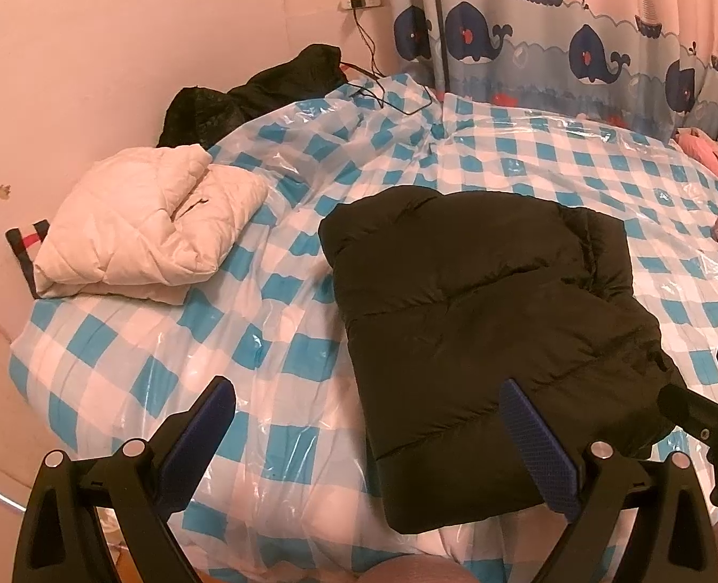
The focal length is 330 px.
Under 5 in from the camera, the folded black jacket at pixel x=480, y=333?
No
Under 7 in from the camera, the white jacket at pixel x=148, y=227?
No
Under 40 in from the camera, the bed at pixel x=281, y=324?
Yes
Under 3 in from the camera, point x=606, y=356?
No
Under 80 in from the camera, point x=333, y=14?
Yes
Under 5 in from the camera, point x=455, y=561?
No
